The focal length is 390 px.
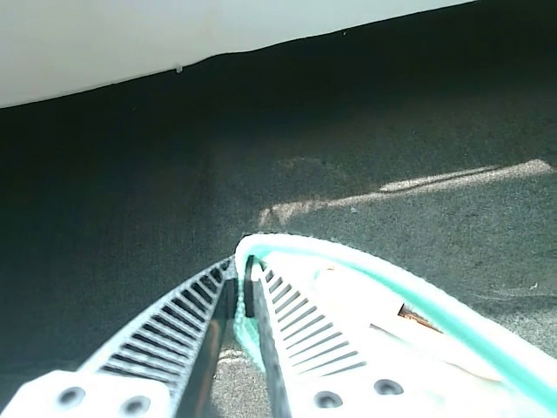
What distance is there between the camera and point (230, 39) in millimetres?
368

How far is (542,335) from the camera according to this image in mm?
265

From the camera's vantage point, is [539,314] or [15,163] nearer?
[539,314]

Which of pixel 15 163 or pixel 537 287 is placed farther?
pixel 15 163

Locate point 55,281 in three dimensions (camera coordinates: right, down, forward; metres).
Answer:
(-0.197, 0.063, 0.347)

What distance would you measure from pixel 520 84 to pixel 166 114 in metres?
0.310

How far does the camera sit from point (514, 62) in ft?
1.074

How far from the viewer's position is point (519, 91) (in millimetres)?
319

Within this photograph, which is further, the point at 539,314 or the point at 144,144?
the point at 144,144

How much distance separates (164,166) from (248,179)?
0.083 meters

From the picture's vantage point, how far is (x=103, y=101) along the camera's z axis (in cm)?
39.6

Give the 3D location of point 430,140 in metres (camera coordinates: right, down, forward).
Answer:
(0.123, -0.056, 0.321)

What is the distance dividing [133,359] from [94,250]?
0.294 metres

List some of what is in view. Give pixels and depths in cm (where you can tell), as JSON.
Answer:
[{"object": "dark bench", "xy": [130, 219], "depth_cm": 35.2}, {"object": "pouch", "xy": [392, 288]}]

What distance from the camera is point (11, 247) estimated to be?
1.200 feet

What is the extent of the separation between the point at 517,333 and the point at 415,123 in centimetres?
17.4

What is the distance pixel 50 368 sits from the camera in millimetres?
324

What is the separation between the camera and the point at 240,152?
0.350m
